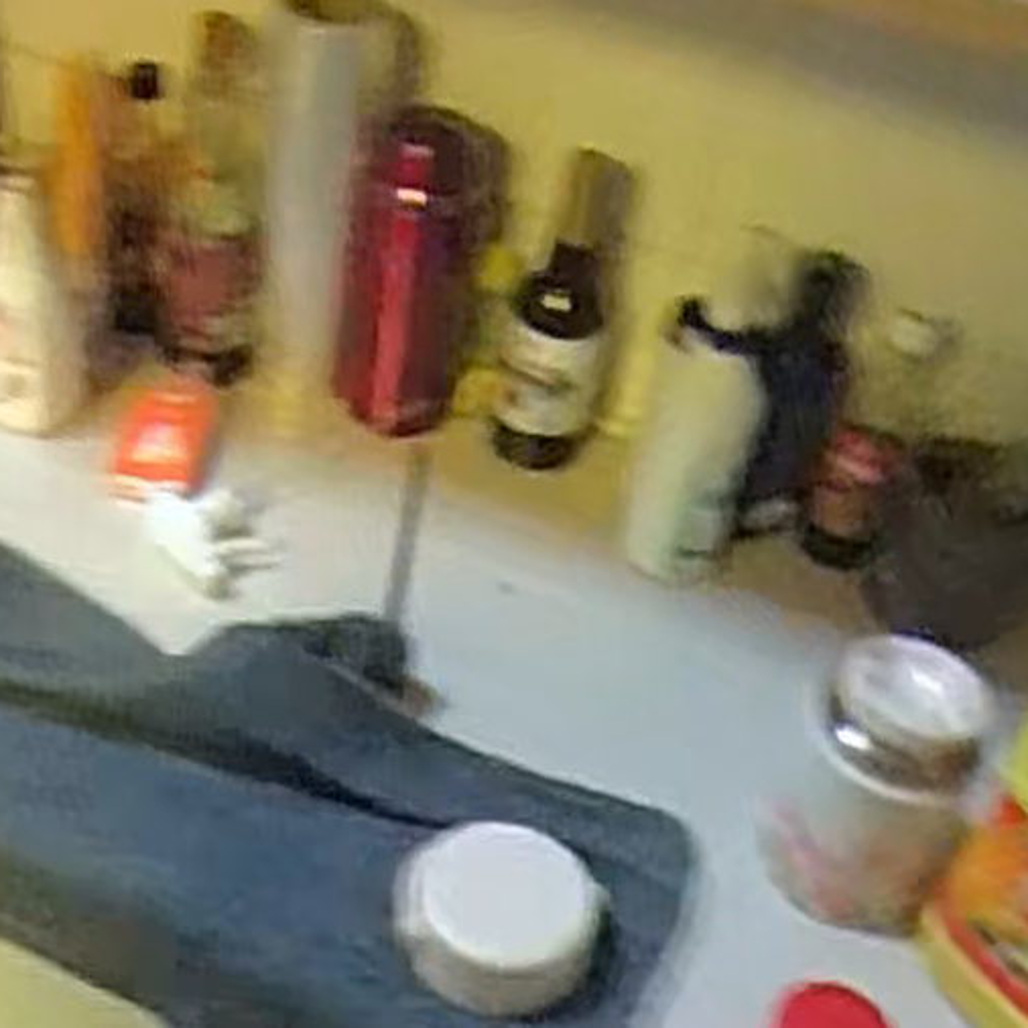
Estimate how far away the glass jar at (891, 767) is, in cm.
85.5
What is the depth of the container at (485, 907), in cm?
84.1
